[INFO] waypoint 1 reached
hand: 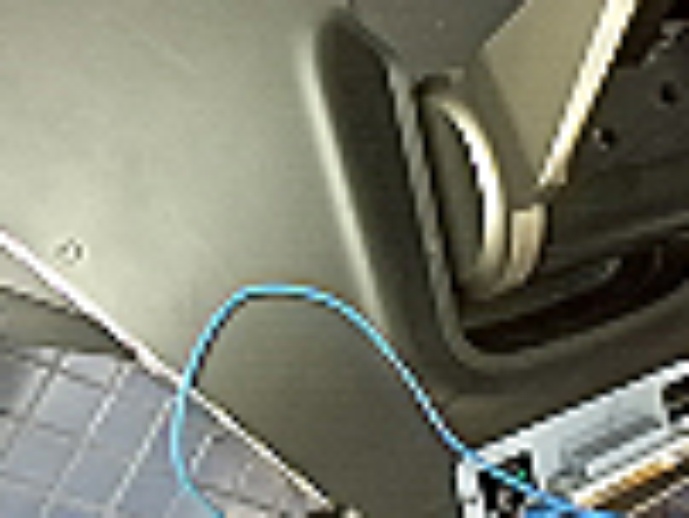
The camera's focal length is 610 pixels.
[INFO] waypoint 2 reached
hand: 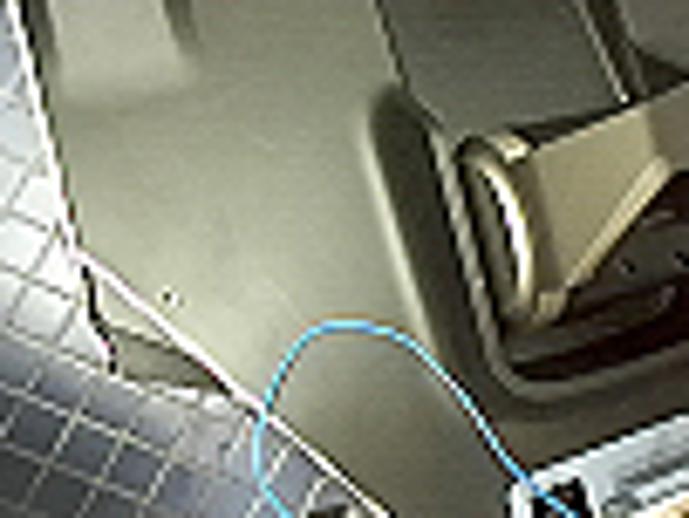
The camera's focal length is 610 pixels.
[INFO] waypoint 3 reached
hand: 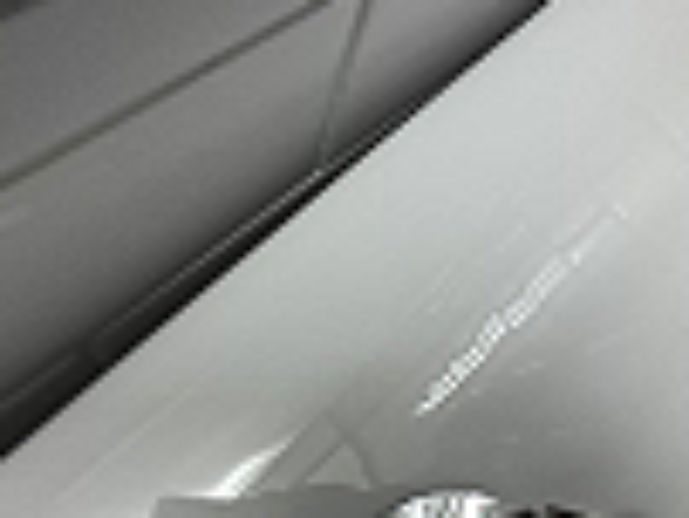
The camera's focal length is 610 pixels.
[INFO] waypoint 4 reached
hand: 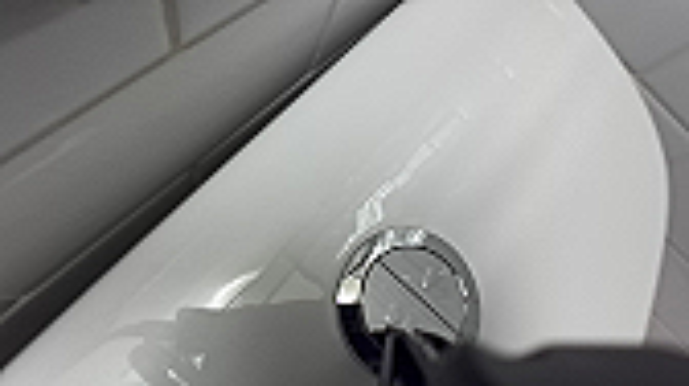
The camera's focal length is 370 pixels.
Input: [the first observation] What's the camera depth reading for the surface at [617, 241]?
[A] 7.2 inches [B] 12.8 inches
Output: [B]
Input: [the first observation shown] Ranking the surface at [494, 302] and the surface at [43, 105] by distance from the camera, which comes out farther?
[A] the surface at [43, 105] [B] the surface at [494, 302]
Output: [B]
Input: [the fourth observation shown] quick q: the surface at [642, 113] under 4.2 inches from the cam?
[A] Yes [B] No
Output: [B]
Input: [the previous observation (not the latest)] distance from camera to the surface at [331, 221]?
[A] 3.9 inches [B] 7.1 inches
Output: [B]
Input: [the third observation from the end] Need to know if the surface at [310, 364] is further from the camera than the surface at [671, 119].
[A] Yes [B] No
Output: [A]
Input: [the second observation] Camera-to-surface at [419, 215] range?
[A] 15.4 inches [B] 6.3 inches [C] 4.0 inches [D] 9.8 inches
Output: [A]
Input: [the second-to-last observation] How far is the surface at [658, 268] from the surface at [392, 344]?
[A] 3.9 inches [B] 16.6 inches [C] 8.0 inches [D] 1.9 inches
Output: [A]
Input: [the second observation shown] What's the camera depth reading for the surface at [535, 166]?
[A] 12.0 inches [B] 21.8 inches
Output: [A]
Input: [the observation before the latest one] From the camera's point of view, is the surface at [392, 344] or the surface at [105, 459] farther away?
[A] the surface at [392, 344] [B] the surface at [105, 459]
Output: [A]
